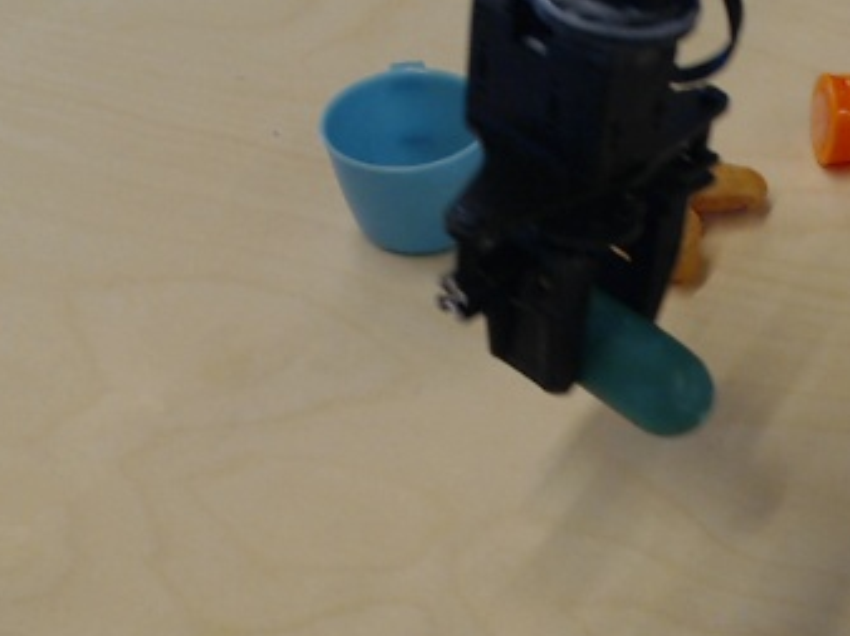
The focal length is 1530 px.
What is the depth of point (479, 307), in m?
0.380
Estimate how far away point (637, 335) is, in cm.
44.1
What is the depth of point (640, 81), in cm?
36.9
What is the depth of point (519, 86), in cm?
38.0
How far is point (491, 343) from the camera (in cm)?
42.2
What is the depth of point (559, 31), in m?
0.354
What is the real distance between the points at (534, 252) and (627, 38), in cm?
6.0
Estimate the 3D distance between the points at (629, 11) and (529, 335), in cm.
9.8
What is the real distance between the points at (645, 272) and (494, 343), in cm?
4.6
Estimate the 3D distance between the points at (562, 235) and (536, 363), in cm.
4.0
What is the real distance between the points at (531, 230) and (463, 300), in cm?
2.6
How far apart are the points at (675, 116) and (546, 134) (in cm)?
4.6
